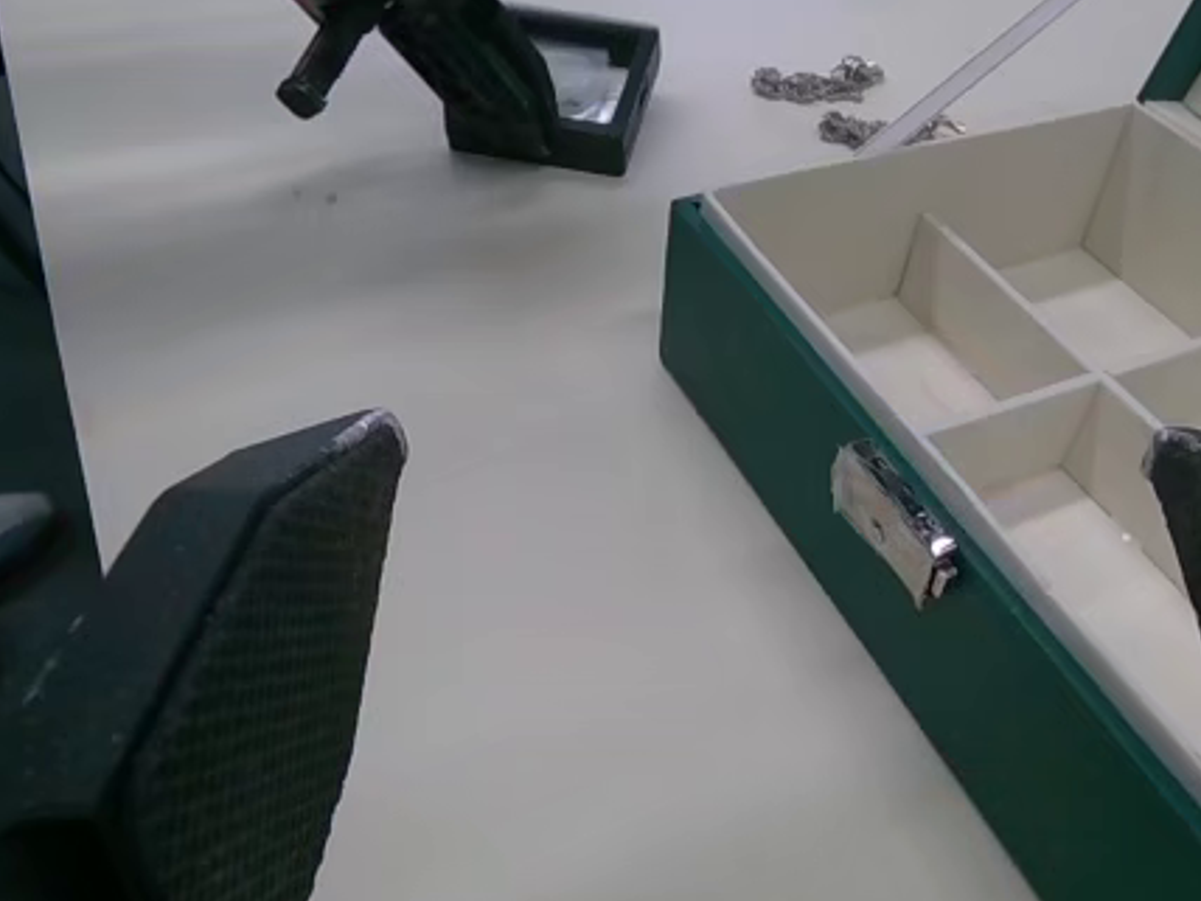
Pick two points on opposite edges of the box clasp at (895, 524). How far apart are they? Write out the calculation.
Real size ≈ 3.7 cm
Edges: (837, 456), (948, 586)
Size in the image = √((948 − 837)² + (586 − 456)²) = 171 px
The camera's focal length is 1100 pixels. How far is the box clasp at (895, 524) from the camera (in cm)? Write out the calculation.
Distance from the camera = focal length × real size ÷ size in the image = 1100 × 3.7 ÷ 171 = 23.8 cm
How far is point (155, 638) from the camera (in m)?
0.06
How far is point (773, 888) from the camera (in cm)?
22.1
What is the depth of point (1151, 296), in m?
0.37
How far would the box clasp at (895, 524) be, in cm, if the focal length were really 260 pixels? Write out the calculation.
Distance from the camera = focal length × real size ÷ size in the image = 260 × 3.7 ÷ 171 = 5.6 cm
